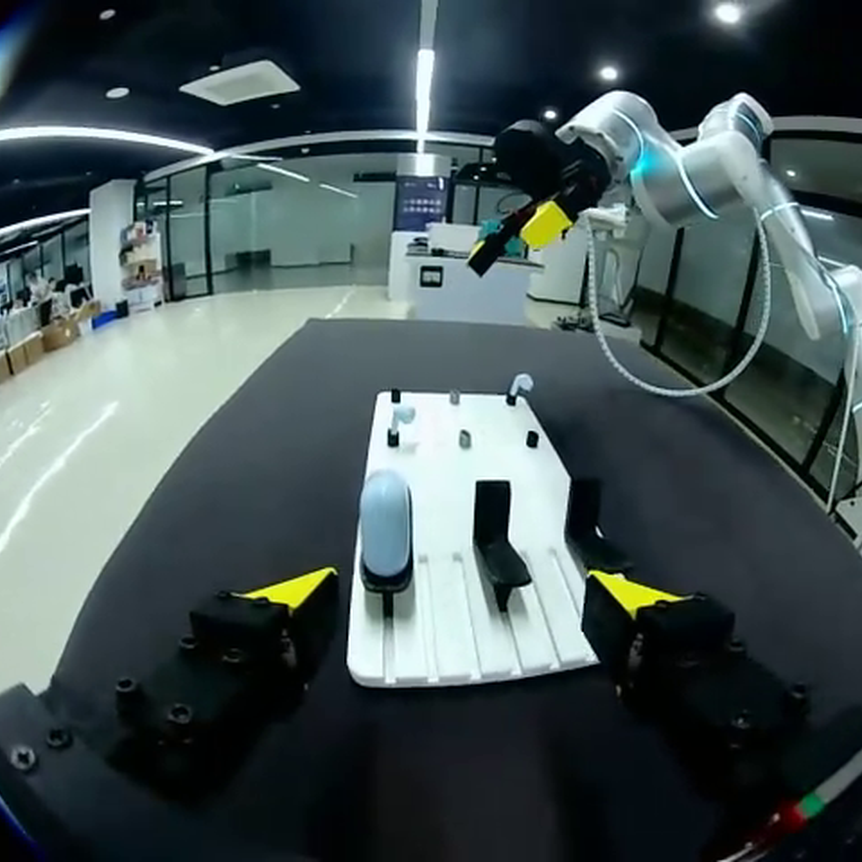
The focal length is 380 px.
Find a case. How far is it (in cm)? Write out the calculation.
Location: (385, 523)
Endpoints: (360, 533), (412, 533)
Apparent span = 412 − 360 = 52 px
Real span ≈ 2.4 cm
Depth = focal length × real span ÷ apparent span = 380 × 2.4 ÷ 52 = 17.5 cm
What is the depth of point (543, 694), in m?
0.148
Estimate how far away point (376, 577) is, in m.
0.163
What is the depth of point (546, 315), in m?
4.027
